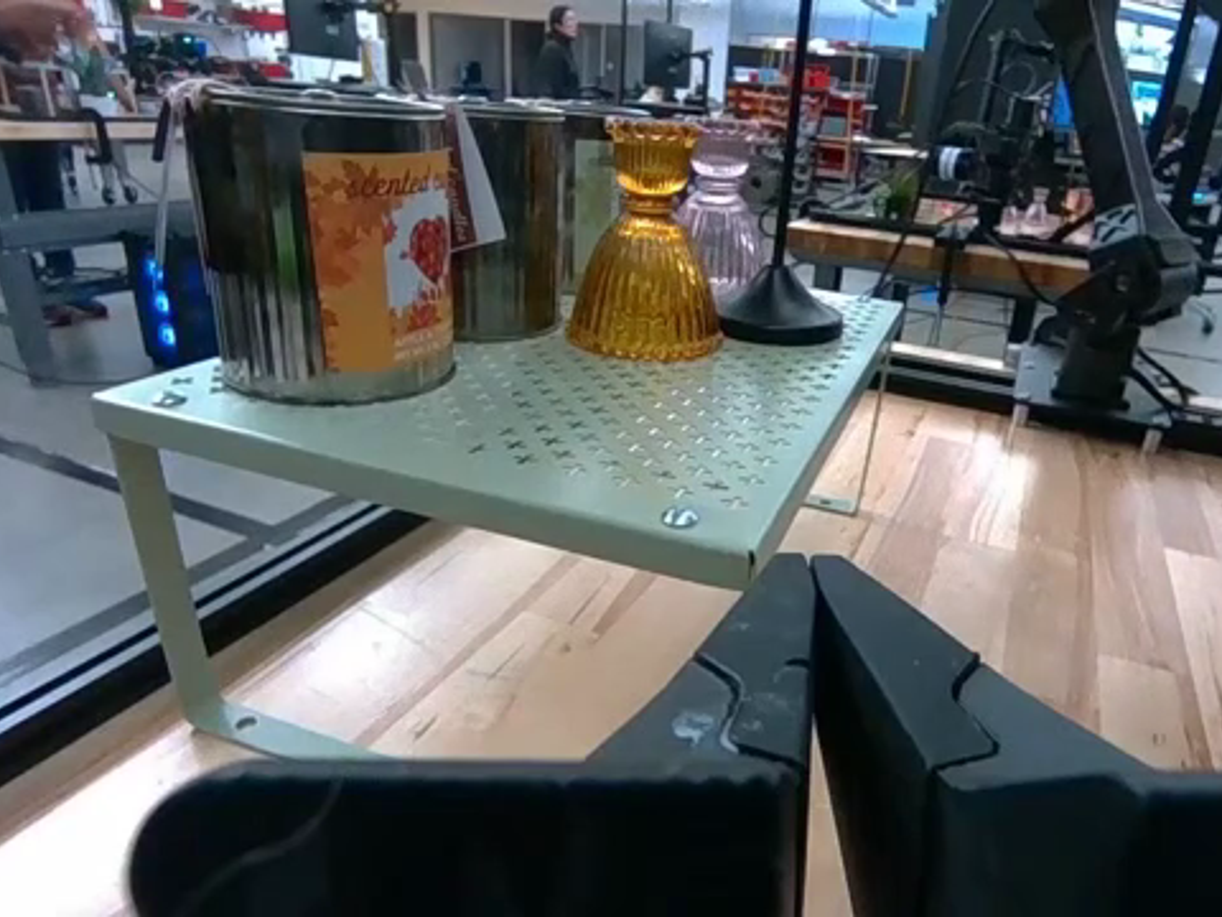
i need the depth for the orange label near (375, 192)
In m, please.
Approx. 0.247 metres.
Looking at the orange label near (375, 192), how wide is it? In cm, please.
Approx. 4.3 centimetres.
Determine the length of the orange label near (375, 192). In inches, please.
Approx. 2.6 inches.
